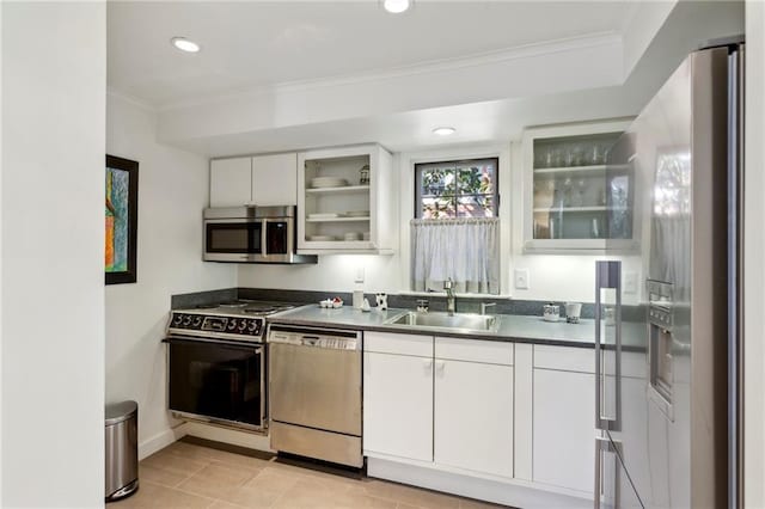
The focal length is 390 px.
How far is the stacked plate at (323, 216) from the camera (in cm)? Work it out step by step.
Edges: (307, 216), (338, 215)
True size ≈ 23.0 cm
Size in the image = sqrt((338 - 307)^2 + (216 - 215)^2) = 31 px
Distance = focal length * true size / size in the image = 390 * 23.0 / 31 = 289.4 cm
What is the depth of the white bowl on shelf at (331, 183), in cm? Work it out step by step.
Edges: (311, 182), (348, 182)
True size ≈ 27.8 cm
Size in the image = 348 - 311 = 37 px
Distance = focal length * true size / size in the image = 390 * 27.8 / 37 = 293.0 cm
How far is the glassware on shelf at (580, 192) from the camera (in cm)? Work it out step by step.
Edges: (580, 179), (580, 206)
True size ≈ 16.7 cm
Size in the image = 206 - 179 = 27 px
Distance = focal length * true size / size in the image = 390 * 16.7 / 27 = 241.2 cm
